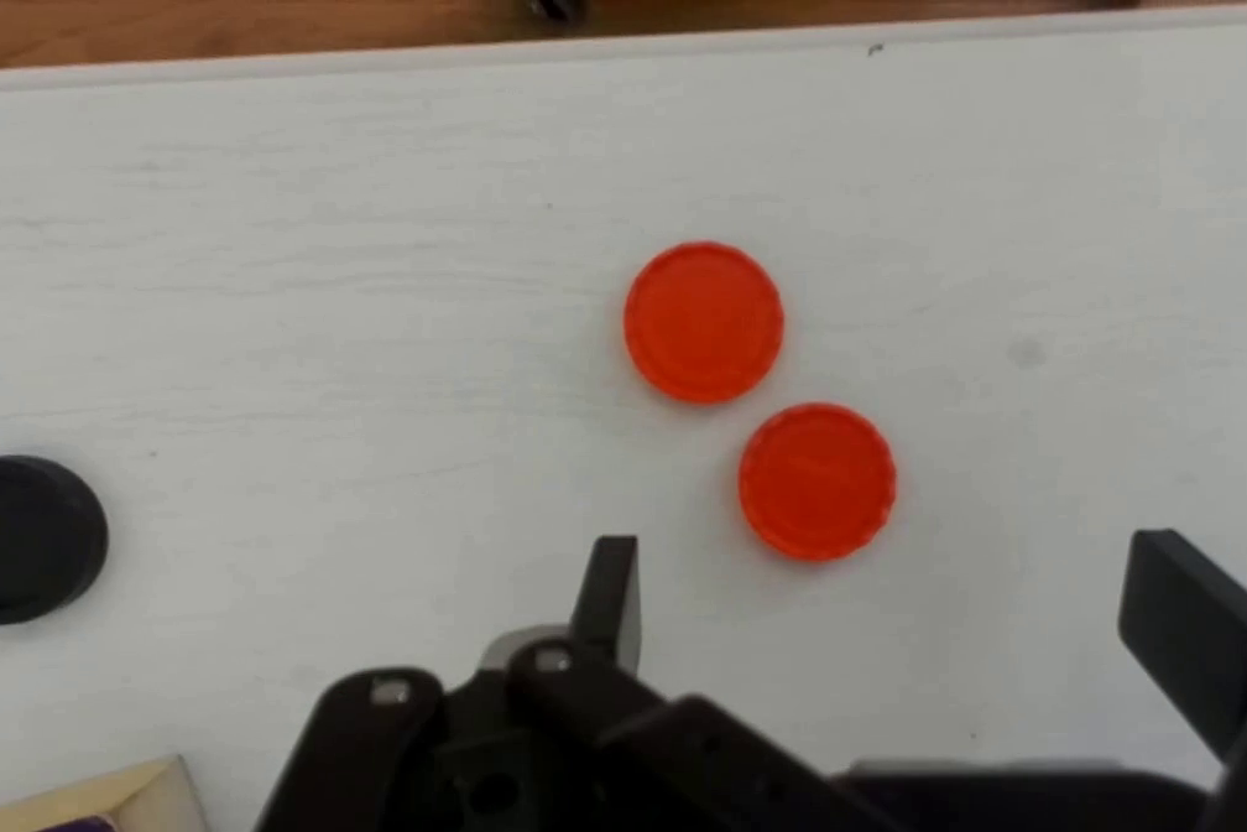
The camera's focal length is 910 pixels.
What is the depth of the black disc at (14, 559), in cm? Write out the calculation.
True span ≈ 3.1 cm
Edges: (14, 456), (14, 623)
Span in the image = 623 − 456 = 167 px
Distance from the camera = focal length × true span ÷ span in the image = 910 × 3.1 ÷ 167 = 16.9 cm
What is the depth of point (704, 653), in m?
0.186
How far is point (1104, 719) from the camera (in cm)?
19.4
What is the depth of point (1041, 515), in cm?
19.0
